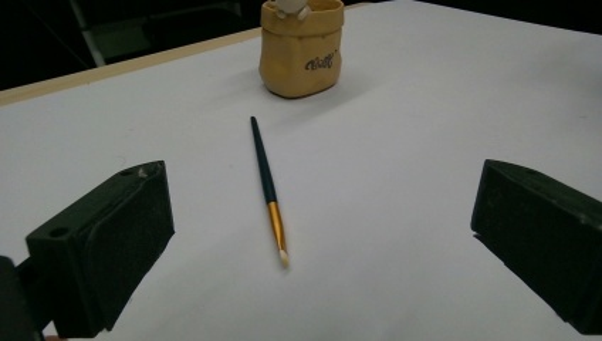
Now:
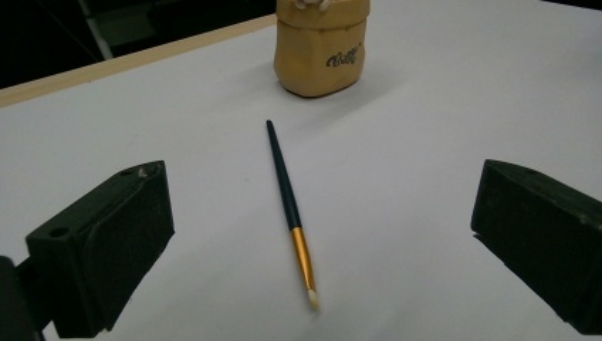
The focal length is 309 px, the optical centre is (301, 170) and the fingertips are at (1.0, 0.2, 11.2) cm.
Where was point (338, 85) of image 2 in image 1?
[317, 88]
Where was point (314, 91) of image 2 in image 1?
[295, 92]
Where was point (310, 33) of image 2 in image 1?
[290, 39]
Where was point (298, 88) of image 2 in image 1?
[280, 90]
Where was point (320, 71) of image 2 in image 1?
[299, 74]
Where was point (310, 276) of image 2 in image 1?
[282, 240]
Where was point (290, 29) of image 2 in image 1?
[272, 36]
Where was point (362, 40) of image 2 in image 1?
[338, 47]
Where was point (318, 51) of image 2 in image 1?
[298, 56]
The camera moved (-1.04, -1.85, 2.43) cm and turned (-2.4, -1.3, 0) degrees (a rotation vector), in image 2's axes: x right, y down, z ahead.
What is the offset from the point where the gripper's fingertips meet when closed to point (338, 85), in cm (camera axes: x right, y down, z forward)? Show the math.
In image 1: (317, 88)
Lens distortion: small
Corrected for the turn = (317, 88) rotated by (2.4, 1.3, 0) degrees = (324, 74)
Shift in x = 324 - 338 = -14 px
Pixels from centre = 324 - 301 = 23 px
Depth = (focal length × move right - pixels from centre × move ahead) / shift = (309 × (-1.04) - 23 × 2.43) / (-14) = (-321.36 - 55.89) / (-14) = -377.25 / (-14) = 26.9 cm
Right of the camera = (x - centre x) × depth / focal length = (338 - 301) × 26.9 / 309 = 3.2 cm
Down from the camera = (y - centre y) × depth / focal length = (85 - 170) × 26.9 / 309 = -7.4 cm
From the fingertips = (right, down, depth) - fingertips = (3.2, -7.4, 26.9) - (1.0, 0.2, 11.2) = (2.2, -7.6, 15.7) cm
Between the fingers? no
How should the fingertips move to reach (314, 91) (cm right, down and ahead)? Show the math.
In image 1: (295, 92)
Lens distortion: small
Corrected for the turn = (295, 92) rotated by (2.4, 1.3, 0) degrees = (302, 78)
Shift in y = 78 - 91 = -13 px
Pixels from centre = 78 - 170 = -92 px
Depth = (focal length × move down - pixels from centre × move ahead) / shift = (309 × (-1.85) - (-92) × 2.43) / (-13) = (-571.65 - (-223.56)) / (-13) = -348.09 / (-13) = 26.8 cm
Right of the camera = (x - centre x) × depth / focal length = (314 - 301) × 26.8 / 309 = 1.1 cm
Down from the camera = (y - centre y) × depth / focal length = (91 - 170) × 26.8 / 309 = -6.9 cm
From the fingertips = (right, down, depth) - fingertips = (1.1, -6.9, 26.8) - (1.0, 0.2, 11.2) = (0.1, -7.1, 15.6) cm
Between the fingers? no
